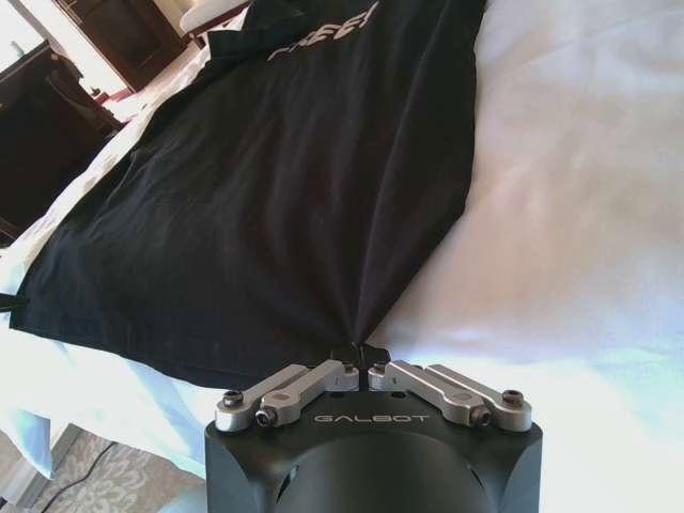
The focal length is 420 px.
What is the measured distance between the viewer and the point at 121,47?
424.4cm

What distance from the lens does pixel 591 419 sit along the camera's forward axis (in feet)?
0.537

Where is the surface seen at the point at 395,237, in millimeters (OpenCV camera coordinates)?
(33, -13, 236)

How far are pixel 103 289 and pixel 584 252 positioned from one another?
36.1 centimetres

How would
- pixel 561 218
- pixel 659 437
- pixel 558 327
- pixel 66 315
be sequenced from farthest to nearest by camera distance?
pixel 66 315 → pixel 561 218 → pixel 558 327 → pixel 659 437

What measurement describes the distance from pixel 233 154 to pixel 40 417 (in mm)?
484

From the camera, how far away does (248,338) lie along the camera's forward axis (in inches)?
10.08

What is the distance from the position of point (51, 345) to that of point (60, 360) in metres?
0.018

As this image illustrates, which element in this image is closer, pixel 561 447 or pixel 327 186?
pixel 561 447

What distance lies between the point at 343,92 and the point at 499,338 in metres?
0.291

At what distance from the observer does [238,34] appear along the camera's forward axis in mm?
603

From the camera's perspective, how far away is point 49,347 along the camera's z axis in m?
0.443

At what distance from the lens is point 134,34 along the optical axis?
4342 mm

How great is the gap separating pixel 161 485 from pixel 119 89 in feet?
14.922

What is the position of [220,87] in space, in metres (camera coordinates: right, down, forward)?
(-0.167, -0.249, 0.598)

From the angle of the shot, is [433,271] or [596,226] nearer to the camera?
[596,226]

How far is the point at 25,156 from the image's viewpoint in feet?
9.026

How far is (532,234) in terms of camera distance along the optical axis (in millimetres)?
203

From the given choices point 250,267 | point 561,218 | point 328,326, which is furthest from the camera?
point 250,267

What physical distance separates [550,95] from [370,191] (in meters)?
0.127

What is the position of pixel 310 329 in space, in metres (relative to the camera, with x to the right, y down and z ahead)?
(-0.015, 0.039, 0.237)

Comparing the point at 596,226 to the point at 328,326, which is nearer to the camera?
the point at 596,226

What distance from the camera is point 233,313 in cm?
27.0
